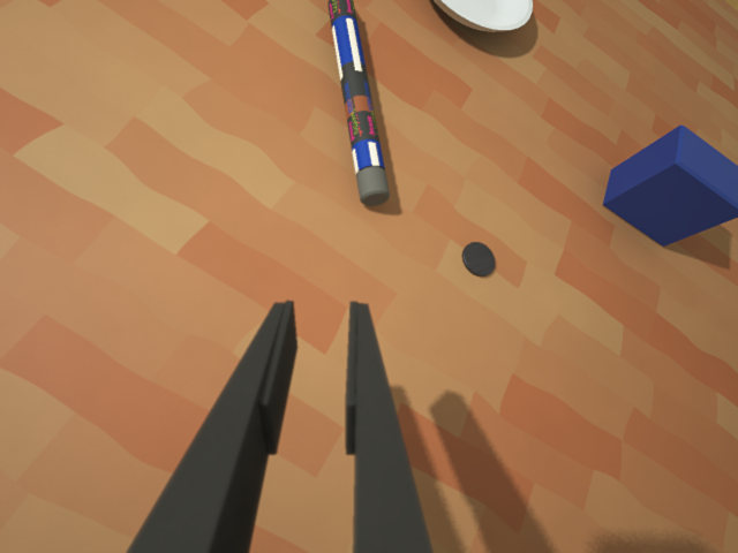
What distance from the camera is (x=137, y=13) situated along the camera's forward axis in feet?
0.619

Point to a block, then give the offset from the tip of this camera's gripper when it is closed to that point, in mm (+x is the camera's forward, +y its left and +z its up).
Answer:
(675, 188), offset (108, -180, 62)

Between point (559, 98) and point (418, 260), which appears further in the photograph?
point (559, 98)

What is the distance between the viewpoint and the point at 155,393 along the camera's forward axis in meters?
0.143

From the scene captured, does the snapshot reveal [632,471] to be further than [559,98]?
No

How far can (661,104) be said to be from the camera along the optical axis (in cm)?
31.3

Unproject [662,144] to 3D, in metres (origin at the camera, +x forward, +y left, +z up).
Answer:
(0.229, -0.165, 0.074)

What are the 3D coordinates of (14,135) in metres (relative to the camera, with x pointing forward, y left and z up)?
(0.154, 0.134, 0.054)

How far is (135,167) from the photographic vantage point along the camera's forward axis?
166 mm

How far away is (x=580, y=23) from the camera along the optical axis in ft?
1.023

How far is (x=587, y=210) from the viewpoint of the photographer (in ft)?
0.809

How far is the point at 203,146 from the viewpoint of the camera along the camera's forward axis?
0.178 m

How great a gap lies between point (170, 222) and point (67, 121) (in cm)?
5.7

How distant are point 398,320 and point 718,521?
194 mm

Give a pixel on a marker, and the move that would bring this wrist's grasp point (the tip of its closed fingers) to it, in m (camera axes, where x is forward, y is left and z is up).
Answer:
[358,104], offset (0.083, -0.008, 0.097)

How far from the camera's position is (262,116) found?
0.632 feet

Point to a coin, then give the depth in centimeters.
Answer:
[479,259], 20.5 centimeters

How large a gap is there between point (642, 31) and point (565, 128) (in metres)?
0.165

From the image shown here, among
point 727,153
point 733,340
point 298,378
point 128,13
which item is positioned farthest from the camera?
point 727,153

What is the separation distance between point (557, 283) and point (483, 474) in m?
0.107
